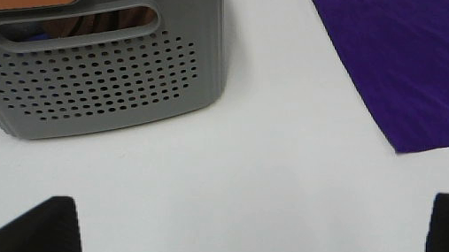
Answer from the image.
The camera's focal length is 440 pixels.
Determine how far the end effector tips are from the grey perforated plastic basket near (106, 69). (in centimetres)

29.2 centimetres

